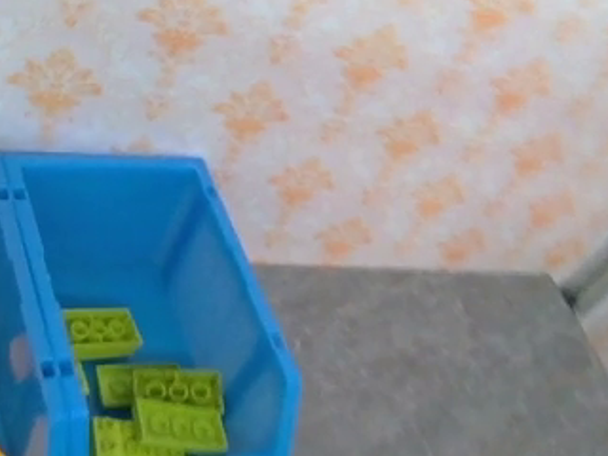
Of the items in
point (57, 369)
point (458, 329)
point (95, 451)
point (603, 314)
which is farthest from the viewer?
point (603, 314)

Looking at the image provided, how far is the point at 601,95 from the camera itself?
671 millimetres

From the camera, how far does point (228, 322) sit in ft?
1.755

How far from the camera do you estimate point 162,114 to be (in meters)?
0.543

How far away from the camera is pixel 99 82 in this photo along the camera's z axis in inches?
19.93

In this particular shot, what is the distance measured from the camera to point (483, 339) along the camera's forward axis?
75.3 centimetres

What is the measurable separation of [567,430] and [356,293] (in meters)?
0.240

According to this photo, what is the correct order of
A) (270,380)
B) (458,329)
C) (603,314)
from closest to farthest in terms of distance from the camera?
1. (270,380)
2. (458,329)
3. (603,314)

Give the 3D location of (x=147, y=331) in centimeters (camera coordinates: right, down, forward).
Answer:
(-12.4, 8.2, 58.2)

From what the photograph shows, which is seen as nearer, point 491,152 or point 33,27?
point 33,27

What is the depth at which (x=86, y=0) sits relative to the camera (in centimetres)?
46.2

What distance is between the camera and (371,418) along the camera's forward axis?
2.046ft

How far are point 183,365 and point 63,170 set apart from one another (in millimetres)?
174

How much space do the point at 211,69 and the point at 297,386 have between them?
22.5cm

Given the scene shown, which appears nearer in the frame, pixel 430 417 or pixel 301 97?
pixel 301 97

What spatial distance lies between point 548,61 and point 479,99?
0.188ft

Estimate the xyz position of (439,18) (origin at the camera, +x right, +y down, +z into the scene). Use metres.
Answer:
(0.095, -0.146, 0.556)

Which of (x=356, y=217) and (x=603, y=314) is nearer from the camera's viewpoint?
(x=356, y=217)

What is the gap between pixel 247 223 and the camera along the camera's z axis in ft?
2.159

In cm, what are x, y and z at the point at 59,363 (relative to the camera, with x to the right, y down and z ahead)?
(-13.8, 7.7, 41.0)

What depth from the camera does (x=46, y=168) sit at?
0.505m

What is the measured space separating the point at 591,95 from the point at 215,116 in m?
0.327

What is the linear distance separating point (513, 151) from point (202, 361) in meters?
0.338
